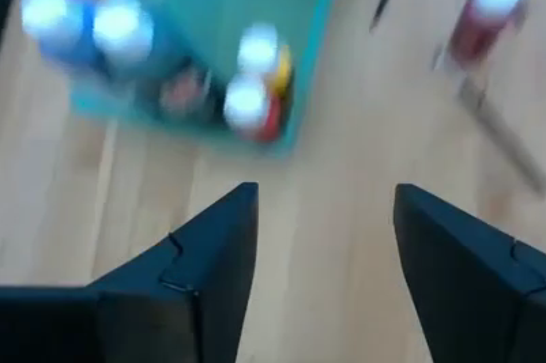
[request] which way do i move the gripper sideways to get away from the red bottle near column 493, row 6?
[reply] Left.
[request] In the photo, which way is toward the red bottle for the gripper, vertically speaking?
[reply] Up.
